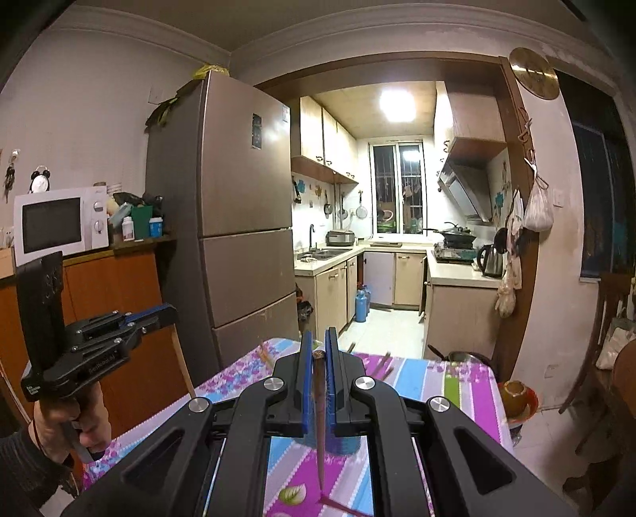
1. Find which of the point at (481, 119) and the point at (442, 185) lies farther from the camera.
The point at (442, 185)
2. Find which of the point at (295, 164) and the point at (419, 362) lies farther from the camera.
The point at (295, 164)
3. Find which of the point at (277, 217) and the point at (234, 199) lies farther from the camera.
The point at (277, 217)
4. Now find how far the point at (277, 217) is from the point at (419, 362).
Approx. 34.5 inches
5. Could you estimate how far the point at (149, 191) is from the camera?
Approx. 39.9 inches
